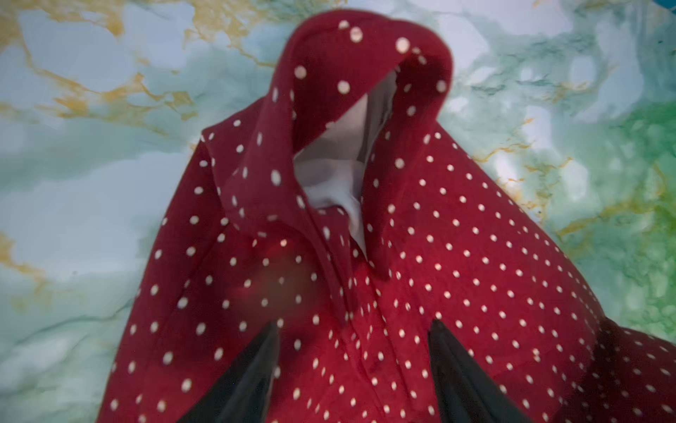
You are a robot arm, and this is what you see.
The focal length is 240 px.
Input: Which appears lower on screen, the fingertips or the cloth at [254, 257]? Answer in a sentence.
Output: The fingertips are lower in the photo.
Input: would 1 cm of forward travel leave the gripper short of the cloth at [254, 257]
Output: Yep
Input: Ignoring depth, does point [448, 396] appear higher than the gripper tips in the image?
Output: Nope.
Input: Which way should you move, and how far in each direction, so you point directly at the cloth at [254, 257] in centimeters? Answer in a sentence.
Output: The planar move that aligns the end effector with the cloth at [254, 257] is 4 cm to the left and 2 cm up.
